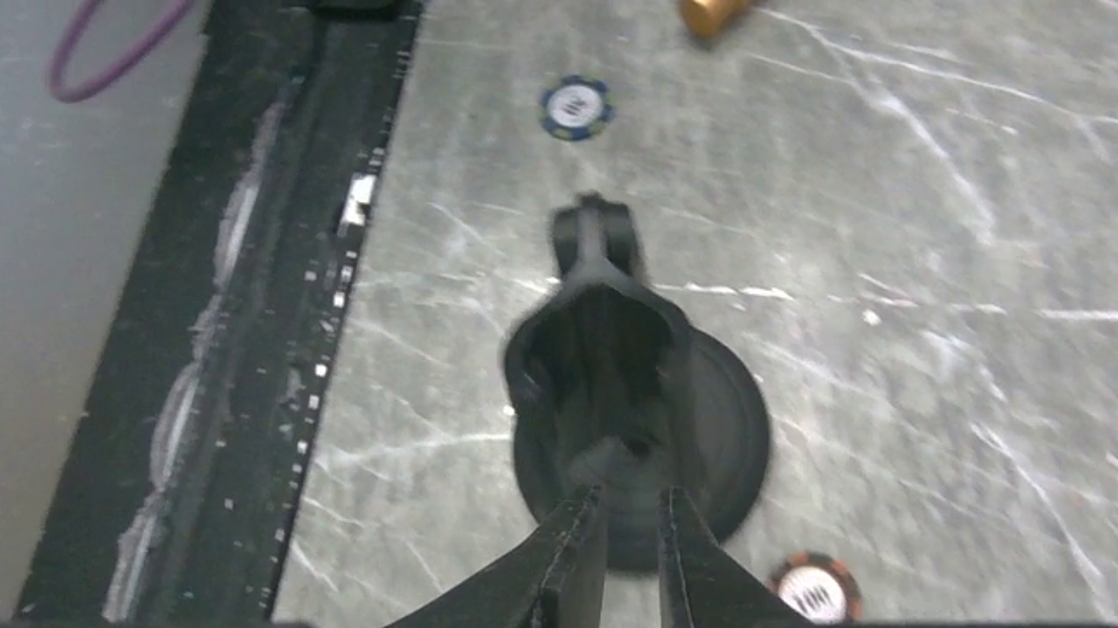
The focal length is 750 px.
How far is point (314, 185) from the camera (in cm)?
39.4
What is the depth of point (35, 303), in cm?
38.2
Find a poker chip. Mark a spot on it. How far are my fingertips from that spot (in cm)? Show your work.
Where the fingertips would meet: pixel (626, 506), depth ≈ 14.9 cm
Poker chip: pixel (578, 99), depth ≈ 39.9 cm
Forward = object depth - fingertip depth = 39.9 - 14.9 = 25.0 cm
Right of the fingertips ≈ -3.5 cm
Down from the fingertips ≈ -18.5 cm
Distance = √(forward² + right² + down²) = √(25.0² + (-3.5)² + (-18.5)²) = 31.3 cm
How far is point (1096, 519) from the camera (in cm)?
31.7
